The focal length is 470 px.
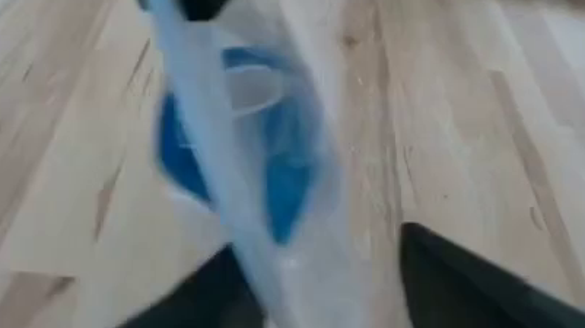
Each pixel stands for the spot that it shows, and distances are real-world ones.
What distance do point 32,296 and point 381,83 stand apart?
0.271m

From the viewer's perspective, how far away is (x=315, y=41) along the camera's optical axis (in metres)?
0.387

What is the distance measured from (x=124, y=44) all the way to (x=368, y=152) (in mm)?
192

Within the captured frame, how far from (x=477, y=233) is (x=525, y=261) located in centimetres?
3.1

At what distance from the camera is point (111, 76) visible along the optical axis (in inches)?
12.62

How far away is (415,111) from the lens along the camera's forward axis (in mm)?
351

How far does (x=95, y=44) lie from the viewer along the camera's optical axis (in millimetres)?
338

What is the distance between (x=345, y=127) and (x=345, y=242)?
0.093 metres

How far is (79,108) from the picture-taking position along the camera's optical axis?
0.297 meters

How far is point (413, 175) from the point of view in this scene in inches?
12.19

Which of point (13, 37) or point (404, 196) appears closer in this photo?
point (404, 196)

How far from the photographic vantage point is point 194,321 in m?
0.062

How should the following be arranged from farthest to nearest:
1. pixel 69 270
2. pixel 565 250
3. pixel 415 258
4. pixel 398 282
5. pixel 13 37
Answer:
pixel 13 37
pixel 565 250
pixel 398 282
pixel 69 270
pixel 415 258

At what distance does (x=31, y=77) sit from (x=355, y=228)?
0.230 m

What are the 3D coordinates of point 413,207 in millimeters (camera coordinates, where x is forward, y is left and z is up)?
(292, -75, -27)

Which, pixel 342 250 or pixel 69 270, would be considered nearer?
pixel 69 270

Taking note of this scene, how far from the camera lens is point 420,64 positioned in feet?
1.279

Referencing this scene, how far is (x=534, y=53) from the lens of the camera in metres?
0.431

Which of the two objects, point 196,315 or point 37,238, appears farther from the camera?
point 37,238

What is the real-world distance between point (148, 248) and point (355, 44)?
242 mm

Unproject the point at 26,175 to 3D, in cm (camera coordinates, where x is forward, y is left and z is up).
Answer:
(26.0, 14.7, -0.7)

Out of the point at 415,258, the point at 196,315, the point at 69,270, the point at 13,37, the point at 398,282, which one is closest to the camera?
the point at 196,315

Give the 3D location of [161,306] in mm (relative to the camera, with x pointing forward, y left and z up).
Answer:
(66, 19, -20)
